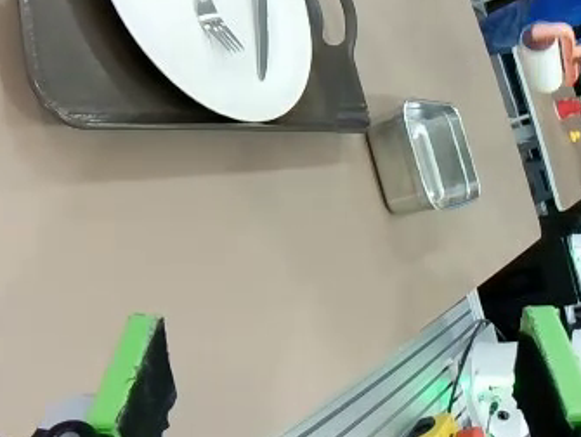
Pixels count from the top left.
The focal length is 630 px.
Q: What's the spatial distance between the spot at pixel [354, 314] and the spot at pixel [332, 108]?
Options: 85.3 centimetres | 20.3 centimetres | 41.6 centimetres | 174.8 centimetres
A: 20.3 centimetres
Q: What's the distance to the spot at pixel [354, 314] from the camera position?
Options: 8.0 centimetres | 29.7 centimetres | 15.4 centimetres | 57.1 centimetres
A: 57.1 centimetres
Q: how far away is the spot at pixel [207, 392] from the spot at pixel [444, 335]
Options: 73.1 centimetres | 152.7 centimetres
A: 73.1 centimetres
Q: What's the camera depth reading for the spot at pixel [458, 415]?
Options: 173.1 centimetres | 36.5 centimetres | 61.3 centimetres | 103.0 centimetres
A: 103.0 centimetres
